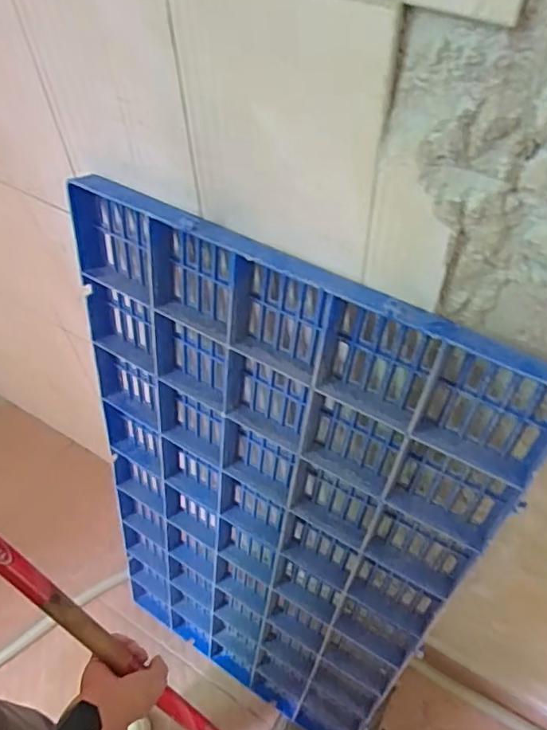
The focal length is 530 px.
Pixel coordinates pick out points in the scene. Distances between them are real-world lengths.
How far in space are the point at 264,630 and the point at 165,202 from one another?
29.97 inches

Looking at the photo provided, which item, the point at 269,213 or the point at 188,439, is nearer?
the point at 269,213

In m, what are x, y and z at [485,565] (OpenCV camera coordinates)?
(0.325, 0.308, 0.763)

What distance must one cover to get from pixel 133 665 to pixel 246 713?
69.2 cm

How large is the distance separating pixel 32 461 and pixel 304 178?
4.096ft

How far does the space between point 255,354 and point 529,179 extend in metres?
0.321

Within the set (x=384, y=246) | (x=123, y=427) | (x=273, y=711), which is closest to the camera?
(x=384, y=246)

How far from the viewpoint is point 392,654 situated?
29.95 inches

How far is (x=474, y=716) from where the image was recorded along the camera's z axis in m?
1.040

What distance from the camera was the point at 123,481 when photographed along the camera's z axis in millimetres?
955

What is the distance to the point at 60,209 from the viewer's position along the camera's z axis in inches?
29.82

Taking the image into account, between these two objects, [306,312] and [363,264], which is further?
[306,312]

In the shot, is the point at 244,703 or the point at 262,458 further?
the point at 244,703

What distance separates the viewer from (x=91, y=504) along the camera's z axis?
54.66 inches

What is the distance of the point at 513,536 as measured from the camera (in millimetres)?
673

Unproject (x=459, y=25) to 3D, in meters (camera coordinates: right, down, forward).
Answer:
(0.120, -0.212, 0.371)

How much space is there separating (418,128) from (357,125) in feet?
0.155

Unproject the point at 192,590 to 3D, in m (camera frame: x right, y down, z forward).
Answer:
(-0.167, 0.467, 1.039)

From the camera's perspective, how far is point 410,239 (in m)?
0.471

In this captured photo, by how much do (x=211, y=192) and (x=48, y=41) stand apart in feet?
0.657

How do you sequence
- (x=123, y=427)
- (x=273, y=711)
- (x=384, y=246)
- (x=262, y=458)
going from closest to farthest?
(x=384, y=246) → (x=262, y=458) → (x=123, y=427) → (x=273, y=711)

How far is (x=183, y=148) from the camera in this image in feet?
1.874

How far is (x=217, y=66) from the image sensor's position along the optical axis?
19.09 inches
